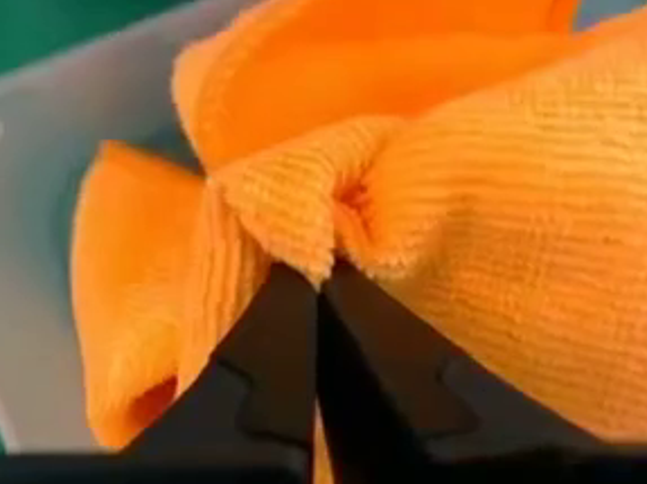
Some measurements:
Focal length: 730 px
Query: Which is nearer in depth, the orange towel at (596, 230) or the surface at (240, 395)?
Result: The surface at (240, 395)
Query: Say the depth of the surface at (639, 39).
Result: About 124 mm
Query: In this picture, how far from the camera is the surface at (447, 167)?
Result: About 114 mm
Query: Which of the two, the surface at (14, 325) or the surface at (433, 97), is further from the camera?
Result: The surface at (14, 325)
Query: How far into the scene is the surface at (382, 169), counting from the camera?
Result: About 114 mm
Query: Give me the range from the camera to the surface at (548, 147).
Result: About 115 mm
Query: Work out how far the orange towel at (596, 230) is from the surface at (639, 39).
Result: About 34 mm
